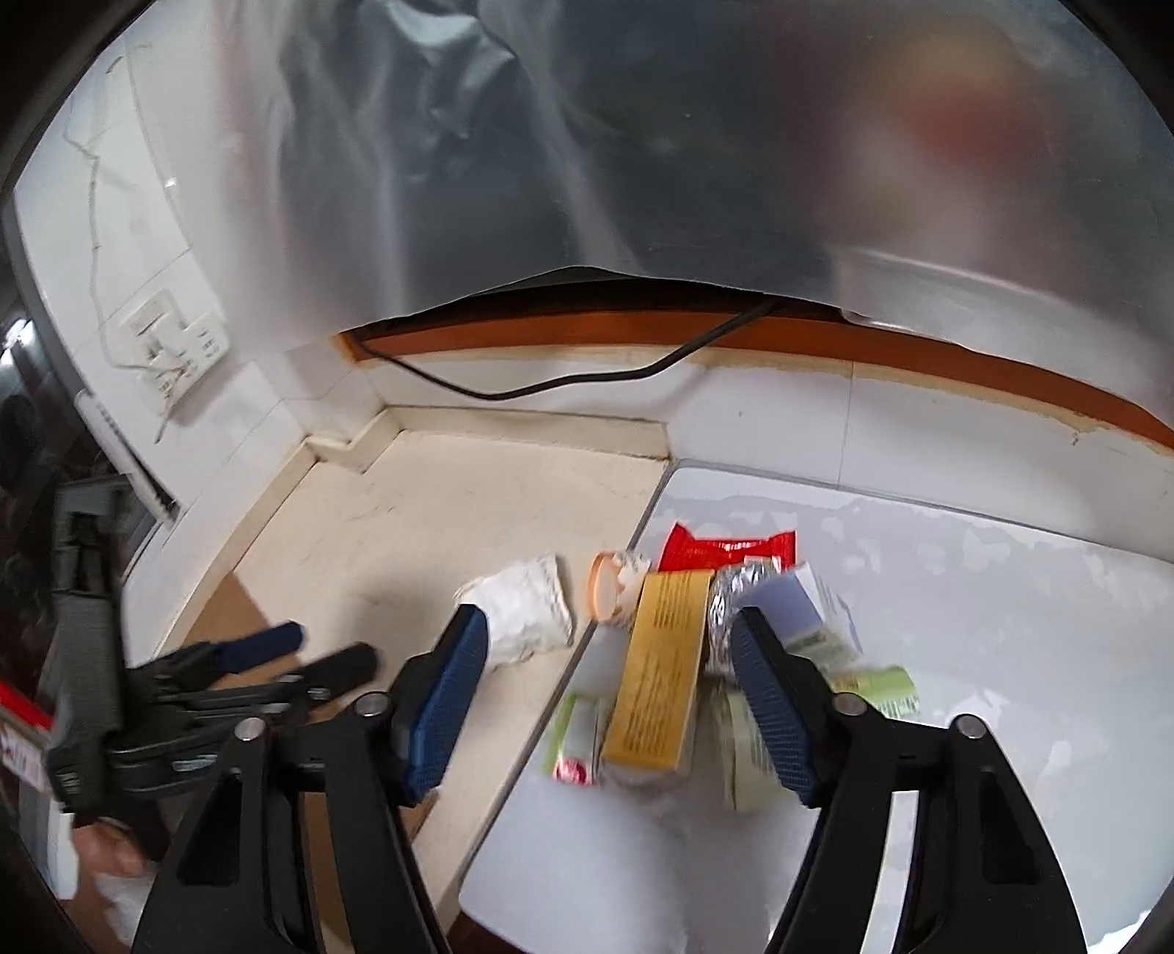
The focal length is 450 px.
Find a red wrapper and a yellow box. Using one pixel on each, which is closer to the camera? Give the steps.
Red wrapper: at (682, 551), depth: about 32.8 cm
Yellow box: at (670, 680), depth: about 23.6 cm
Comparison: 23.6 < 32.8
Closer: yellow box
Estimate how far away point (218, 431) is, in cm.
51.1
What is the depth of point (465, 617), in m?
0.106
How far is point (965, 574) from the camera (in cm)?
25.3
